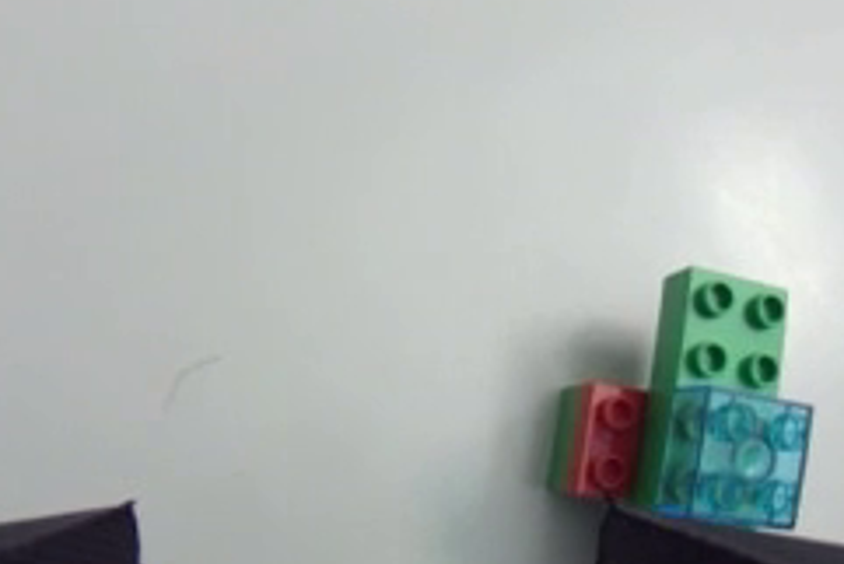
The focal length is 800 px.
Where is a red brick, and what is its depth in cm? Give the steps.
Pixel: (600, 436)
Endpoints: (588, 497), (606, 383)
Apparent size = sqrt((606 - 588)^2 + (497 - 383)^2) = 115 px
Actual size: about 3.2 cm
Depth = focal length * actual size / apparent size = 800 * 3.2 / 115 = 22.3 cm
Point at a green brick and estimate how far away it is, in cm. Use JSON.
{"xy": [730, 324], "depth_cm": 18.9}
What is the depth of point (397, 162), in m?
0.245
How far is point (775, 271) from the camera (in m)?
0.246
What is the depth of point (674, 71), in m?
0.255
